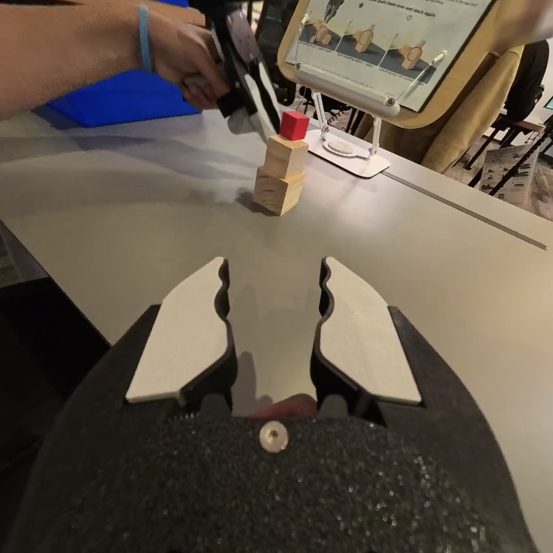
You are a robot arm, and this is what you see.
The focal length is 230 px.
As seen in the photo, which lies farther from the camera: the spot at (472, 36) or the spot at (5, 462)? -> spot at (472, 36)
The spot at (431, 20) or the spot at (110, 193): which one is nearer the camera? -> spot at (110, 193)
Which of the spot at (402, 91) and the spot at (519, 381) is the camera farther from? -> spot at (402, 91)
In this photo, does the spot at (177, 268) lie less than 40 centimetres from the point the shot was taken from? -> Yes
How far is the spot at (110, 193) located from the spot at (519, 381) in cm? Roughly is fine. Leave out the unit. -> 50
